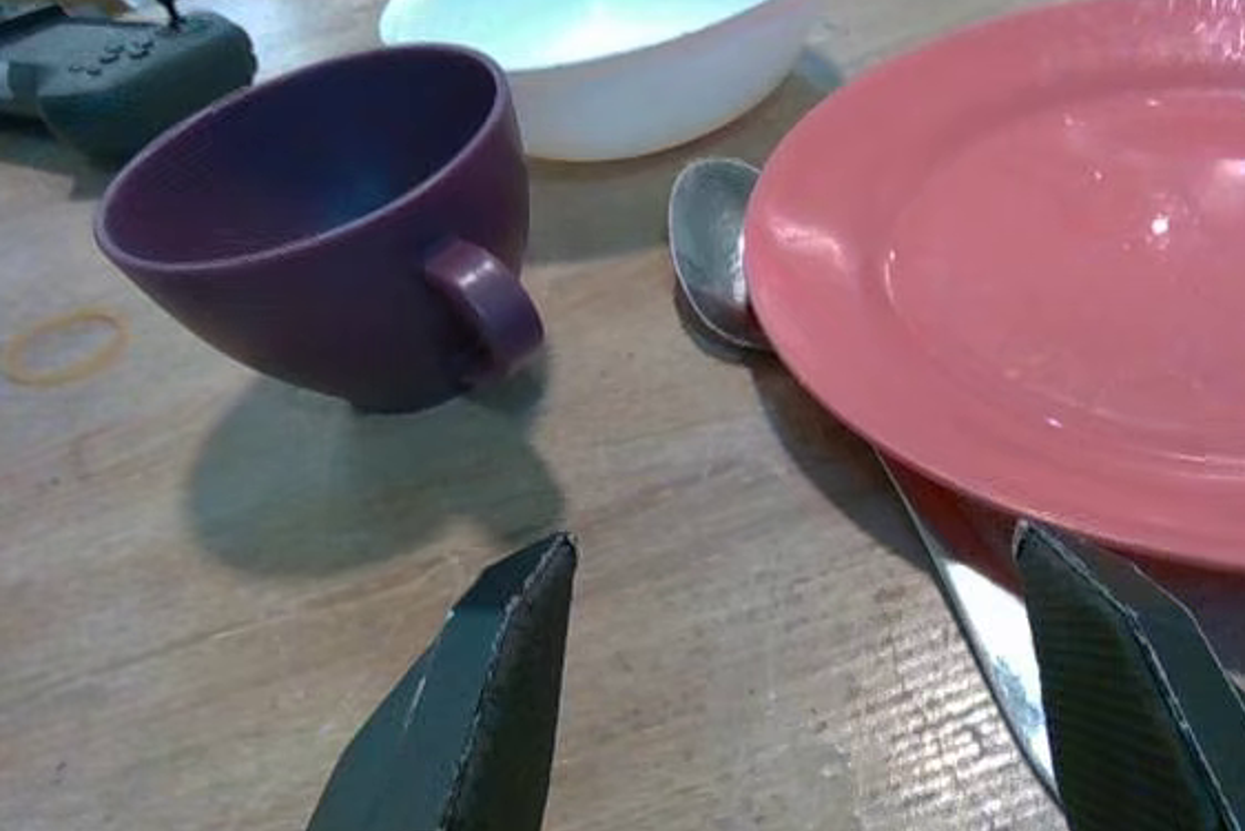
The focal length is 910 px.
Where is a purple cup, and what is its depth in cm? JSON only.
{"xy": [238, 218], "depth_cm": 23.9}
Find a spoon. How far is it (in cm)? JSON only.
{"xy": [712, 191], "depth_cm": 24.8}
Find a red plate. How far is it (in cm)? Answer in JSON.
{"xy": [1086, 253], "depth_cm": 22.3}
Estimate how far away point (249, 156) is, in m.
0.243
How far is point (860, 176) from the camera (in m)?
0.252
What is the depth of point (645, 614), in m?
0.179
